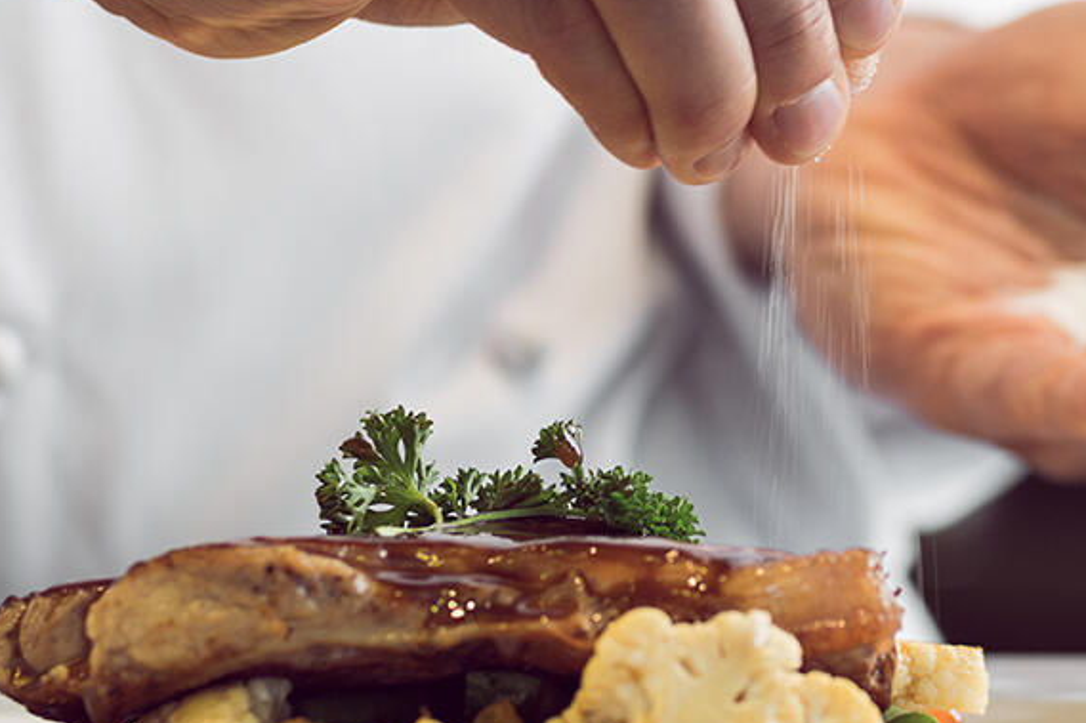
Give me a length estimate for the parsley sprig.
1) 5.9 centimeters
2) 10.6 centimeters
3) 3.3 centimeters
1
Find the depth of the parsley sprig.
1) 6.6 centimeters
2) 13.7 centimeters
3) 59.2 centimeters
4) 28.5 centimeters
3
